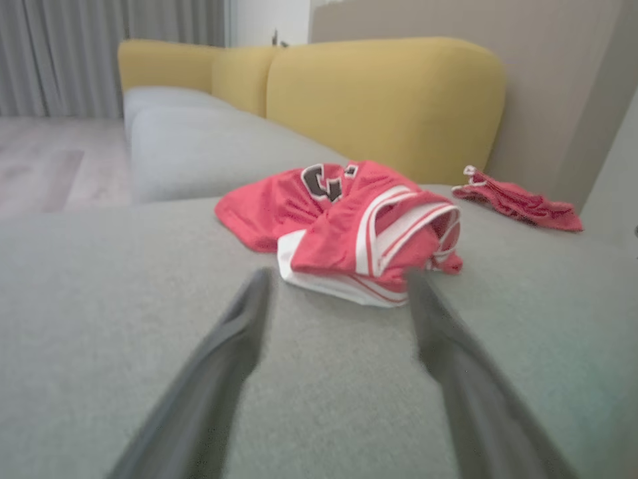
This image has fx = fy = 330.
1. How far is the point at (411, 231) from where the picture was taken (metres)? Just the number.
0.265
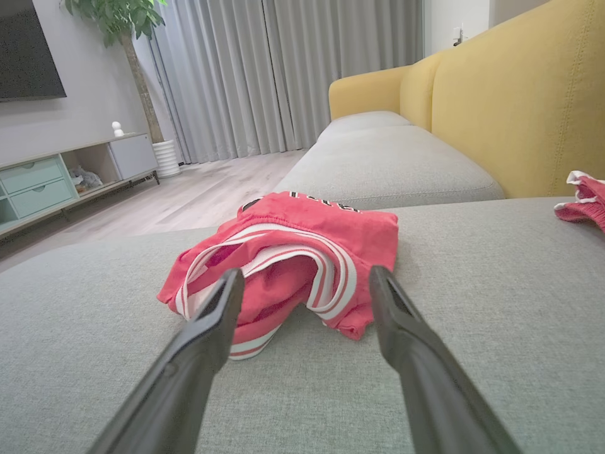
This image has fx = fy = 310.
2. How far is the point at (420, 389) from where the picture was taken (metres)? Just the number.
0.069
